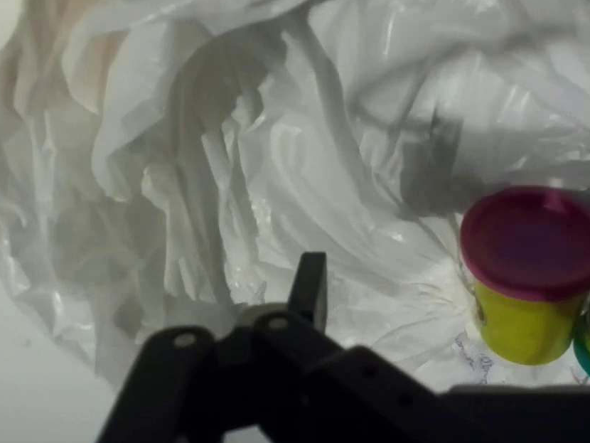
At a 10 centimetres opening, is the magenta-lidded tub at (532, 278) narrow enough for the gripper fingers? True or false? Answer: True
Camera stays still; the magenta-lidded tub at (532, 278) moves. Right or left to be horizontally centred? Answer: left
